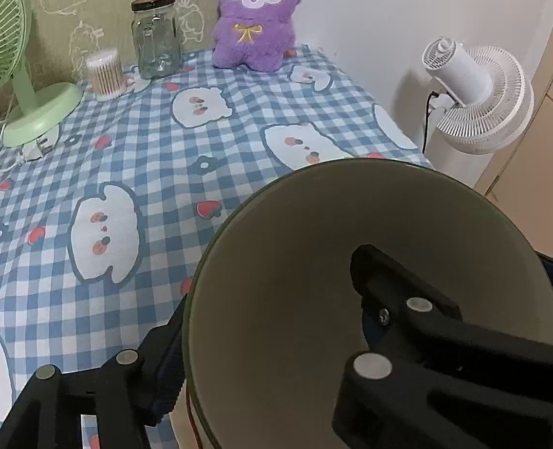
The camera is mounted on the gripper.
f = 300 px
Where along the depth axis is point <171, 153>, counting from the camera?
Approximately 12 inches
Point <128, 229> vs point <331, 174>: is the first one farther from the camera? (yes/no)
Yes
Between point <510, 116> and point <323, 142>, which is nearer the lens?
Point <323, 142>
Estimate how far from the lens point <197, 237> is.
Approximately 10 inches
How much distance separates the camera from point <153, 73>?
Approximately 17 inches
